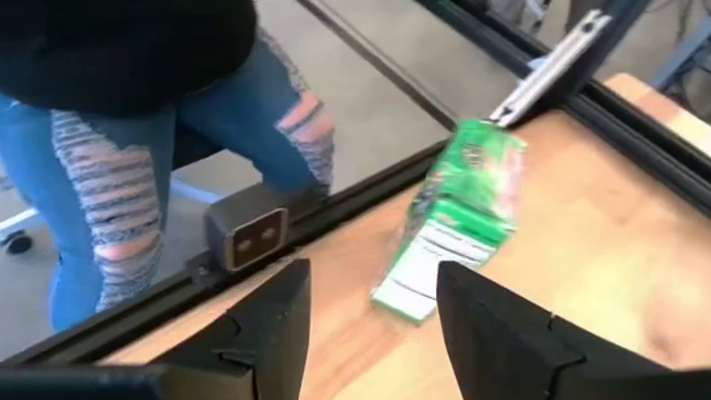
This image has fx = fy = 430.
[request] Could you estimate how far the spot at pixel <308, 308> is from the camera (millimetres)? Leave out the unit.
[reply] 94
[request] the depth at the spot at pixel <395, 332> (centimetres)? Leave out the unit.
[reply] 29.6
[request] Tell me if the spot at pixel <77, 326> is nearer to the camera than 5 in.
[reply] nope
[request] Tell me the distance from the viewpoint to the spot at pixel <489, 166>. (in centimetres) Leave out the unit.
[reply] 23.4
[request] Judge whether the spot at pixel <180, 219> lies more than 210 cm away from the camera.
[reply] nope
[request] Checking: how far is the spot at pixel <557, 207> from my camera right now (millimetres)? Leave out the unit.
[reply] 416
